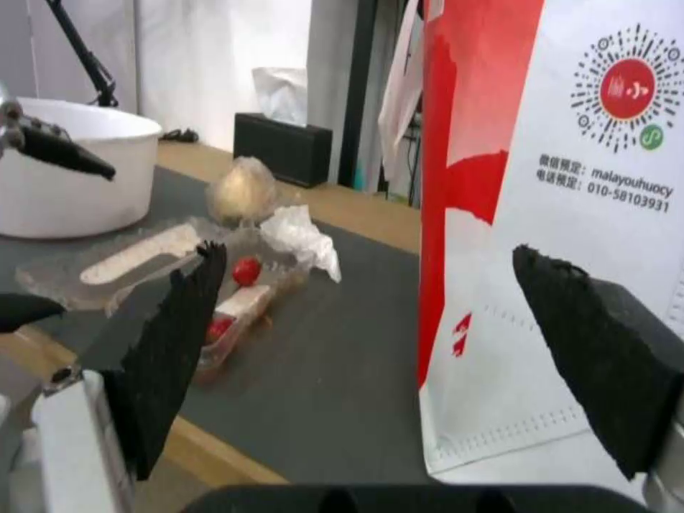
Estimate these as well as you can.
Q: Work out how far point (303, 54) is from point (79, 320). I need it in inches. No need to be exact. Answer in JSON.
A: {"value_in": 28}
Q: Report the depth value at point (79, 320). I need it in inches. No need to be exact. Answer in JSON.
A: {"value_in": 11}
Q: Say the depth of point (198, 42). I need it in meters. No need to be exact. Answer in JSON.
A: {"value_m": 0.96}
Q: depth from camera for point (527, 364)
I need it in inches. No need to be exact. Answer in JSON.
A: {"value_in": 8}
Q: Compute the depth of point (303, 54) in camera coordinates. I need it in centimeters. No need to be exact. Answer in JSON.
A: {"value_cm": 86}
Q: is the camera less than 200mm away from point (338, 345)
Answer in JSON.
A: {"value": false}
